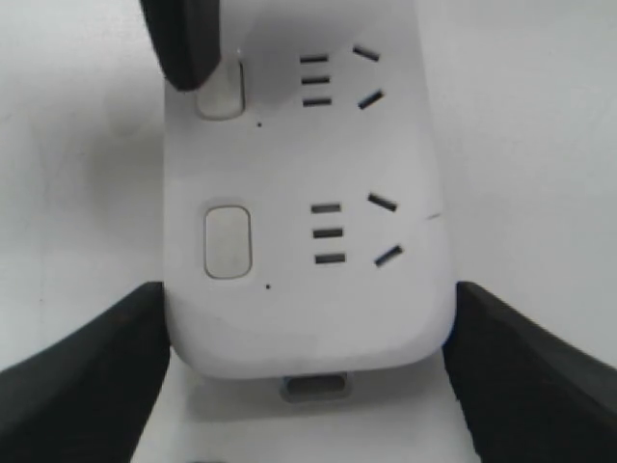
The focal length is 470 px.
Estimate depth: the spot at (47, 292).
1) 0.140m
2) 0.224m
1
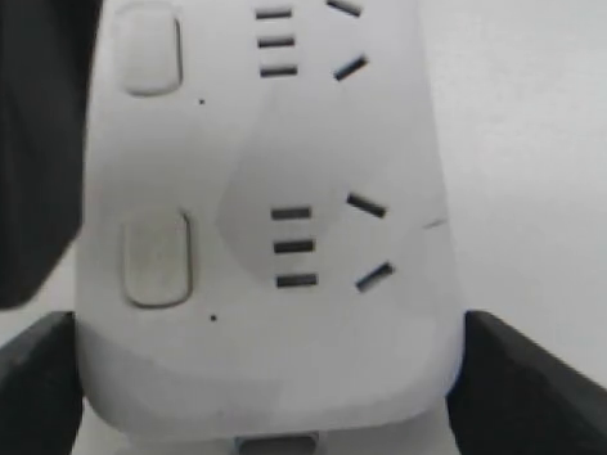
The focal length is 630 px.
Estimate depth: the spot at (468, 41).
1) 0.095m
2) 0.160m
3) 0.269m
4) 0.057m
2
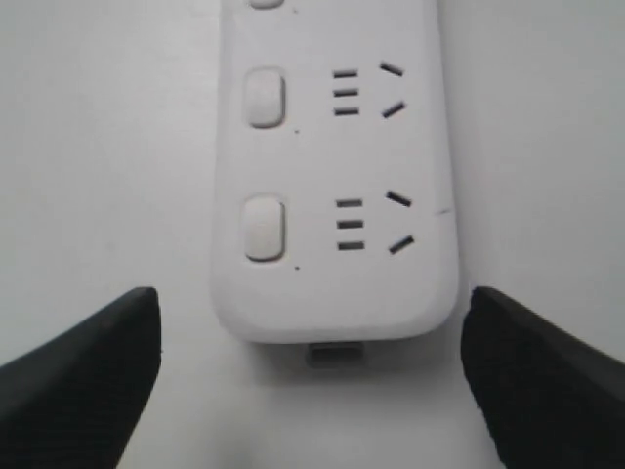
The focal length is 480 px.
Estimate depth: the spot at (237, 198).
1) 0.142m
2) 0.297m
1
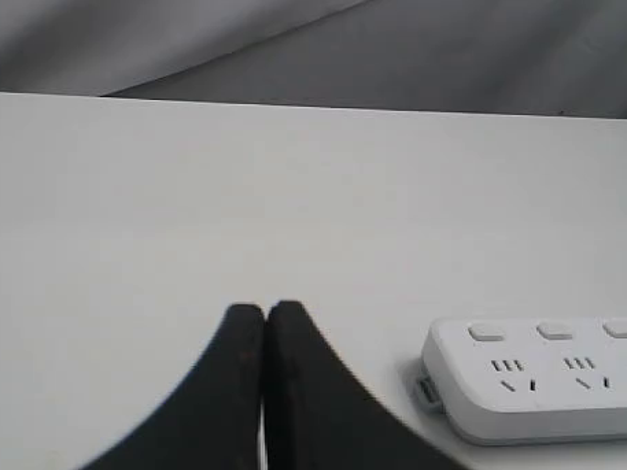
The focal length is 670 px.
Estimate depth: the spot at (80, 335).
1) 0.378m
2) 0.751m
1
